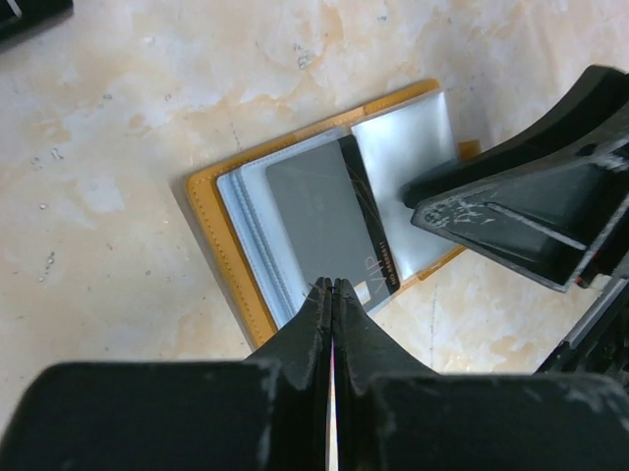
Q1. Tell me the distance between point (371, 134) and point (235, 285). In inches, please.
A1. Best guess: 4.0 inches.

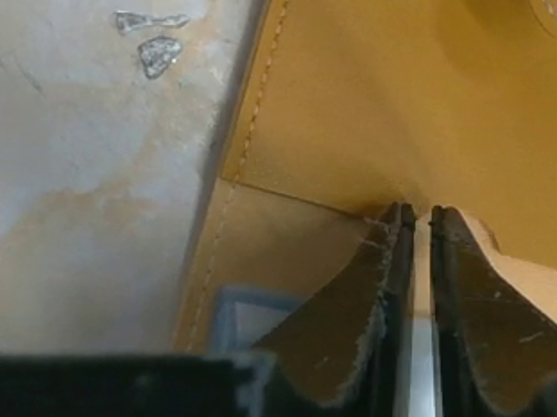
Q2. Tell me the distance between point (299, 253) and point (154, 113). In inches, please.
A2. Best guess: 1.4 inches.

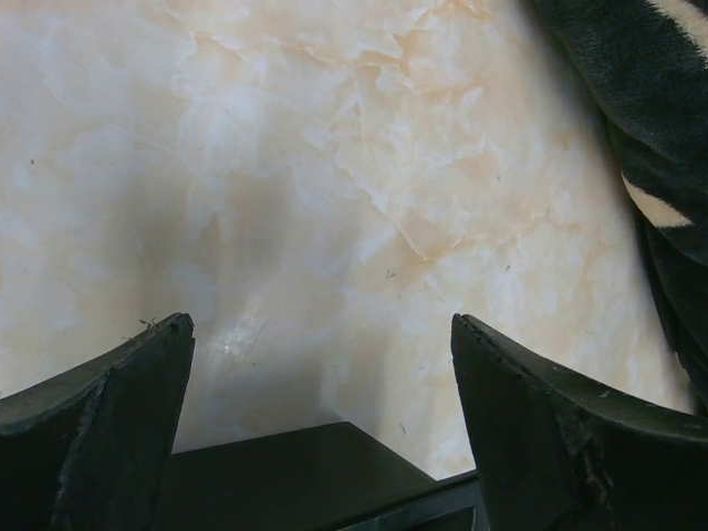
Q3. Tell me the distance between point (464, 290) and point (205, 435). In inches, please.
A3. Best guess: 6.0 inches.

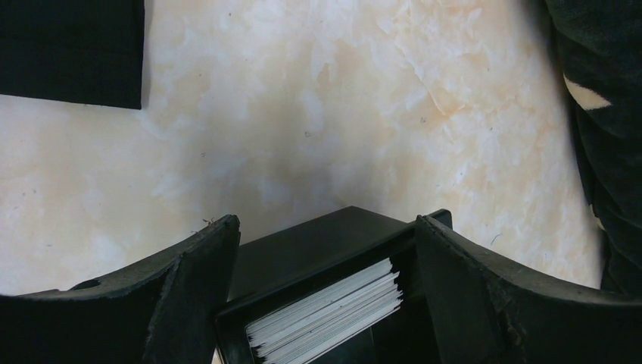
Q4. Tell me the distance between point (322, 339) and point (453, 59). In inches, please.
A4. Best guess: 9.0 inches.

